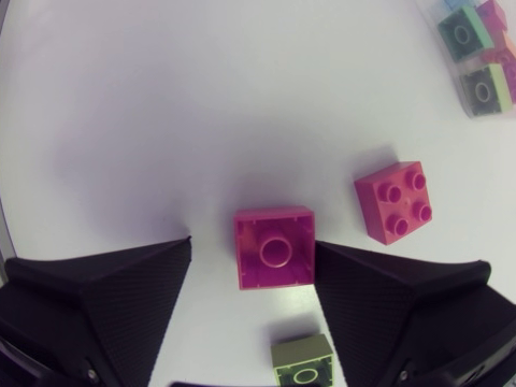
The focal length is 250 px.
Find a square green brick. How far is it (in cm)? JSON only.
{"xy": [302, 356], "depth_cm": 9.9}
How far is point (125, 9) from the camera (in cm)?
10.9
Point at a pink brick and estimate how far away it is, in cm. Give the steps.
Location: (274, 230)
Opposite edges: (236, 250), (314, 245)
Span in the image = sqrt((314 - 236)^2 + (250 - 245)^2) = 78 px
Physical span ≈ 3.3 cm
Depth = focal length * physical span / span in the image = 250 * 3.3 / 78 = 10.6 cm
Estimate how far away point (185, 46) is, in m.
0.11
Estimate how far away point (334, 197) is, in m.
0.12
